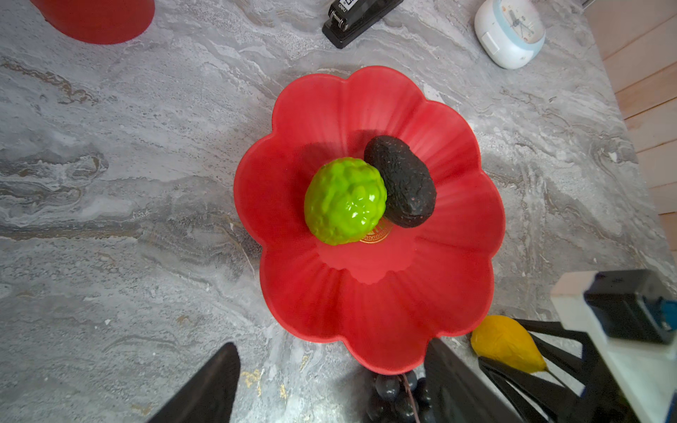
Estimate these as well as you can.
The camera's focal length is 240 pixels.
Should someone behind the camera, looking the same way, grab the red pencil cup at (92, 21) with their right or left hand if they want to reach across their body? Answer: right
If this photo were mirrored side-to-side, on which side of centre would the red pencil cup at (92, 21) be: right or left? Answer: right
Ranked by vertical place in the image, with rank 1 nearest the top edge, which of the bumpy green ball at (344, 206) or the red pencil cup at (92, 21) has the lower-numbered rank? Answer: the red pencil cup
